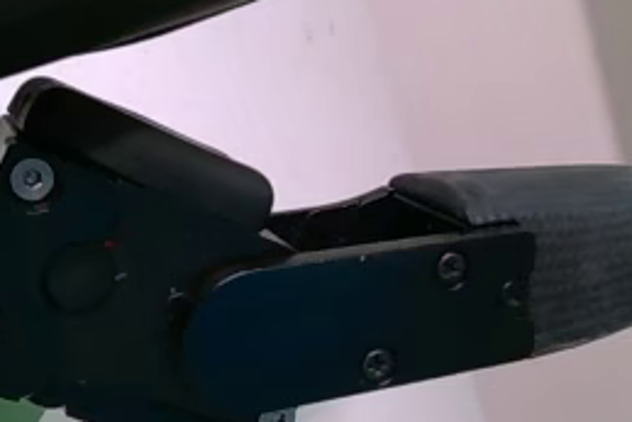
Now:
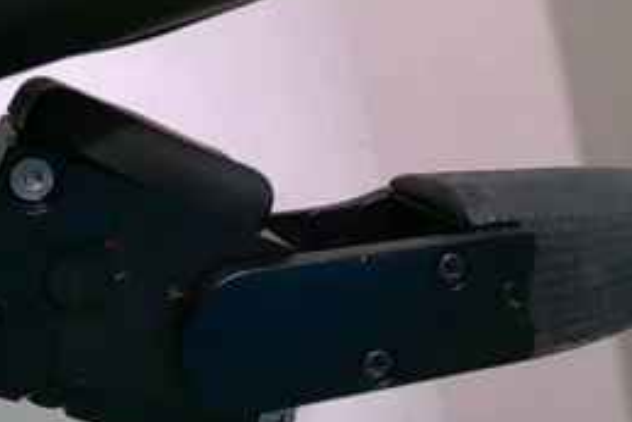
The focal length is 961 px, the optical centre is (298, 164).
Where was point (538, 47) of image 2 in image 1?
[585, 92]
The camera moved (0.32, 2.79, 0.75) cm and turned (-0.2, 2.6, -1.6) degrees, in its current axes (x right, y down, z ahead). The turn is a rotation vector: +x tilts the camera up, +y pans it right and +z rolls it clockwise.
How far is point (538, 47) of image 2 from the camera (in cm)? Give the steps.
In image 1: (585, 92)
Lens distortion: small
With the camera's turn undone = (585, 92) rotated by (0.2, -2.6, 1.6) degrees = (540, 97)
Disparity in y = 97 - 47 = 50 px
Pixels from centre = 97 - 164 = -67 px
Depth = (focal length * move down - pixels from centre * move ahead) / disparity = (961 * 2.79 - (-67) * 0.75) / 50 = (2681.19 - (-50.25)) / 50 = 2731.44 / 50 = 54.6 cm
